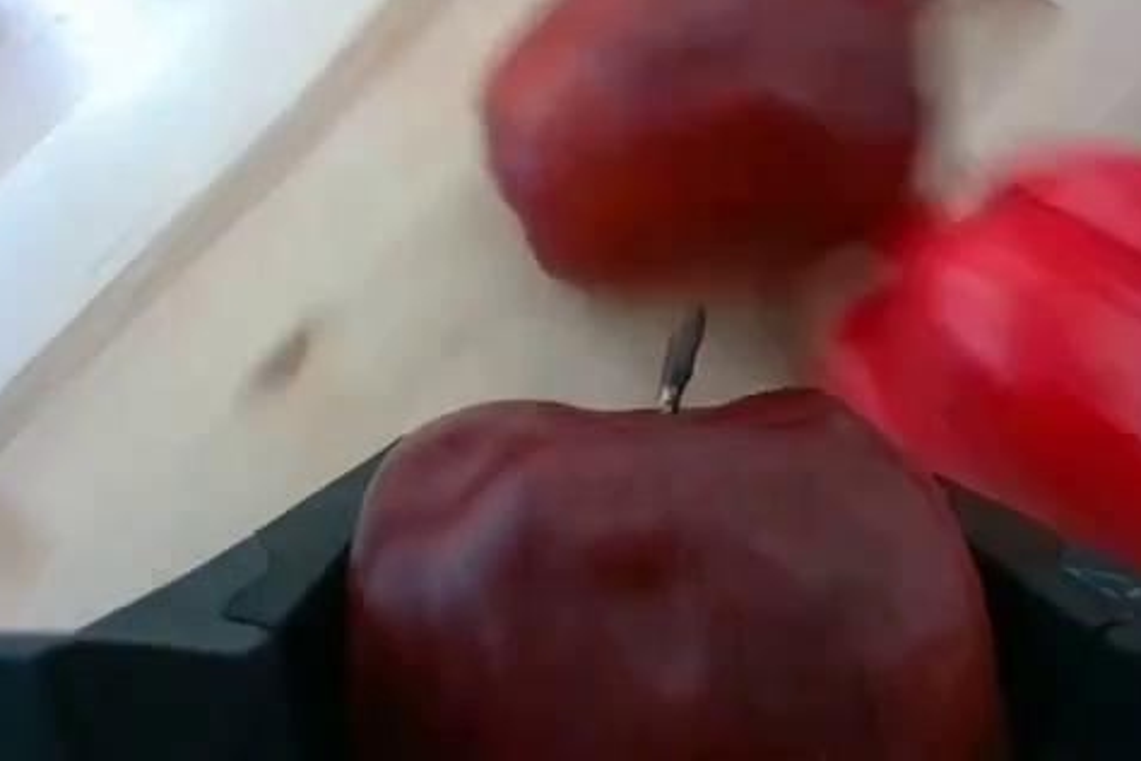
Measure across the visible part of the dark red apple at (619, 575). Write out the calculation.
Real size ≈ 5.7 cm
Endpoints: (350, 575), (973, 575)
Apparent size = 973 - 350 = 623 px
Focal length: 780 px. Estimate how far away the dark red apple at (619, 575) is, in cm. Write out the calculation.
Distance = focal length · real size / apparent size = 780 · 5.7 / 623 = 7.1 cm
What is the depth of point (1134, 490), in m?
0.124
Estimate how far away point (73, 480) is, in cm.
19.0
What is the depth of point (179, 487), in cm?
18.9
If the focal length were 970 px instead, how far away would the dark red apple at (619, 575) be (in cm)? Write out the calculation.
Distance = focal length · real size / apparent size = 970 · 5.7 / 623 = 8.9 cm
